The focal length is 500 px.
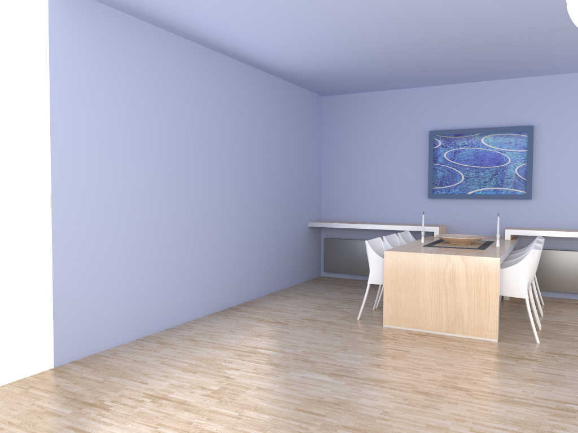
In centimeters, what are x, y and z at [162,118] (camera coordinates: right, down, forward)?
(-113, -88, 446)

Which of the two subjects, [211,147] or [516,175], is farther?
[516,175]

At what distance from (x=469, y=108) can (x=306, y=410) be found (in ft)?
16.2

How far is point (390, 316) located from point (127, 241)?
246 cm

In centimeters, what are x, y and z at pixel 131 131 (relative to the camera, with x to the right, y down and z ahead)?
(-130, -70, 414)

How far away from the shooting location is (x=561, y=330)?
463 centimetres

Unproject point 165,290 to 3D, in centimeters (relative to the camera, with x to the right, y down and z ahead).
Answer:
(-113, 67, 455)

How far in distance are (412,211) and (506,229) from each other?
132 centimetres

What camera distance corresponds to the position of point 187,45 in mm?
4725

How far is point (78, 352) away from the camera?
12.3ft

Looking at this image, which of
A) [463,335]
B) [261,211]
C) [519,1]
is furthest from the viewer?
[261,211]

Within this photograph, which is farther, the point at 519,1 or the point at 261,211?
the point at 261,211

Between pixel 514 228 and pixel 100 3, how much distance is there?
199 inches

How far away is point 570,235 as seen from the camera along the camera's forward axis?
5.60 meters

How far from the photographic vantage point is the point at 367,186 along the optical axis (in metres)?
7.18

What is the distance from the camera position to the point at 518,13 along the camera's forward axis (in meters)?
3.99

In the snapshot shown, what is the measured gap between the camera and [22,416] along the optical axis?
2783 mm

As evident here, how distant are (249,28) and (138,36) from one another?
3.11ft

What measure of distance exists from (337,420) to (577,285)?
4466mm

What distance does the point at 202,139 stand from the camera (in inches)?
196

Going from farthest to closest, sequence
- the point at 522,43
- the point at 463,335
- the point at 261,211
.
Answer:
the point at 261,211 > the point at 522,43 > the point at 463,335

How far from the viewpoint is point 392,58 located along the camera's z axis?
536cm

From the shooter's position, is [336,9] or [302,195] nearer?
[336,9]
